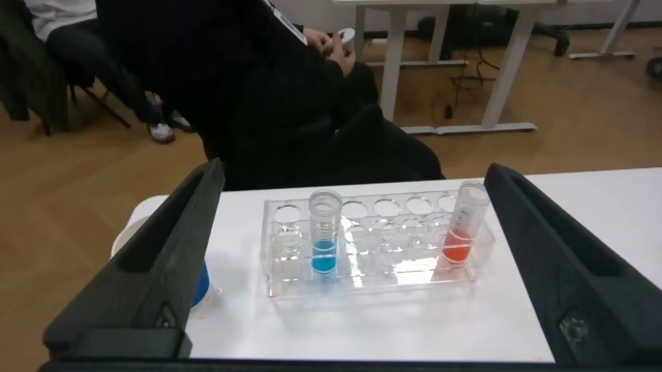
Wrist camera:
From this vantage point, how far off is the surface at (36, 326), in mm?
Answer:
The surface at (36, 326) sits about 1068 mm away.
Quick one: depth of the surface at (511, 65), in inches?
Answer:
63.7 in, roughly.
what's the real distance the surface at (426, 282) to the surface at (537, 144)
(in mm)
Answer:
That's roughly 1797 mm.
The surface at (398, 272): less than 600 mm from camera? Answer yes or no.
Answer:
Yes.
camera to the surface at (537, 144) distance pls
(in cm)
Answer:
Its depth is about 180.3 cm.
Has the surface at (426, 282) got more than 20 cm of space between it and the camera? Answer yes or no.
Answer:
Yes.
